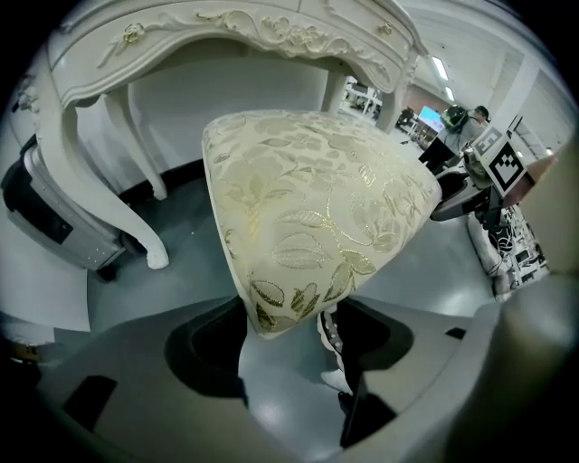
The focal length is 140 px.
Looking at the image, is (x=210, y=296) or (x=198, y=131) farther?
(x=198, y=131)

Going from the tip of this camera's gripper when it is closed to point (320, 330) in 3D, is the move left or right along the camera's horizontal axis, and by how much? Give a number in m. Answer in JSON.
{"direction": "right", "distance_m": 0.083}

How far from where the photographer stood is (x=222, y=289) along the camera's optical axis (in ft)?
1.316

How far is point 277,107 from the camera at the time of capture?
0.561 metres

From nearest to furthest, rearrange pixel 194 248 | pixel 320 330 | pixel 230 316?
1. pixel 230 316
2. pixel 320 330
3. pixel 194 248

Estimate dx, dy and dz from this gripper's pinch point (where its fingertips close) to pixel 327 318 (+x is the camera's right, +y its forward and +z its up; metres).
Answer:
(0.102, 0.271, -0.228)

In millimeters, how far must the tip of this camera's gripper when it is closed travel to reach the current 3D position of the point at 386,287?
553

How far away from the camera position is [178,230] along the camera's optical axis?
0.468 meters

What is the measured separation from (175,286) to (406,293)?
91.3 cm

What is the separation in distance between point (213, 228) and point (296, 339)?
49.9 cm

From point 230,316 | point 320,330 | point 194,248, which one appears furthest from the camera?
point 194,248

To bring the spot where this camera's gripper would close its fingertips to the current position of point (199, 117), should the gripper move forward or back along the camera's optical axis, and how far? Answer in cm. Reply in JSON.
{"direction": "forward", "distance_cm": 31.5}

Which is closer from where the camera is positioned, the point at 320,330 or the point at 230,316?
the point at 230,316

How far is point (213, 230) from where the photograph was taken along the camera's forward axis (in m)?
0.500

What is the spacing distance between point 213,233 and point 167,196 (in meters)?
0.367

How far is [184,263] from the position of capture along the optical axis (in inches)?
16.24

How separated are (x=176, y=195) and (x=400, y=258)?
1127 mm

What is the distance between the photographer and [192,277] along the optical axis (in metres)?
0.398

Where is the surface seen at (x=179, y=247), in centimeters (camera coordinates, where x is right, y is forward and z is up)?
(-43.1, 43.6, -6.7)

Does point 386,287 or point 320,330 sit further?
point 386,287

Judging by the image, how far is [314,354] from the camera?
1.117 ft

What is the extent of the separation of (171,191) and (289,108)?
761mm

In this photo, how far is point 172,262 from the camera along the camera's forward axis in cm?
40.2

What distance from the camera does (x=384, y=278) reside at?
489mm

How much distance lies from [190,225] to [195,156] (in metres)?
0.362

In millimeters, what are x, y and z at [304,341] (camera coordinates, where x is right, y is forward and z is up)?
(39, 359, -351)

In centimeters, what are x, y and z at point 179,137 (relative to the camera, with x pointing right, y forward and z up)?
(-50.7, 44.2, 41.6)
